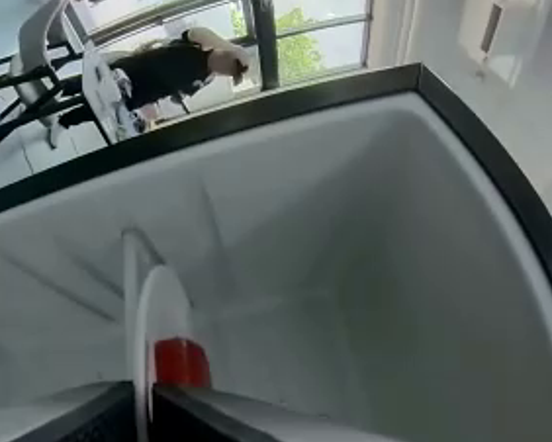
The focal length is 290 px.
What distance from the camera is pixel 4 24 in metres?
1.339

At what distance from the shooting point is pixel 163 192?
125mm

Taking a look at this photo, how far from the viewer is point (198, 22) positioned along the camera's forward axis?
3.822m

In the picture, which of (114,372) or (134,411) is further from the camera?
(114,372)

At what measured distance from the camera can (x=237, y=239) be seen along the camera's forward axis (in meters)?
0.167

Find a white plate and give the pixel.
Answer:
(151, 313)

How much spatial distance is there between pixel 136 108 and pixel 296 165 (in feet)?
6.878

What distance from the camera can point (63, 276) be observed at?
5.64 inches

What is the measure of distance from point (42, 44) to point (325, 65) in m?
4.945

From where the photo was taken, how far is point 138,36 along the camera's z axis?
3.563m

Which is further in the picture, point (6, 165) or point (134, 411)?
point (6, 165)

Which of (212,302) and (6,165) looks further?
(6,165)

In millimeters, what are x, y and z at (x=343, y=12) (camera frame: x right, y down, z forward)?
(1269, -3165, 4406)

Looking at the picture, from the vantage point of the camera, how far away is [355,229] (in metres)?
0.193

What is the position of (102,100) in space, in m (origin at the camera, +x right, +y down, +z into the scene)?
(-0.793, -0.619, 1.221)

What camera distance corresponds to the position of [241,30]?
4.164 meters

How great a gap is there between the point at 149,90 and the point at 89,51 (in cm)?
70.7

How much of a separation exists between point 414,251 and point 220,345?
18.2 centimetres

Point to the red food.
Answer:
(183,364)
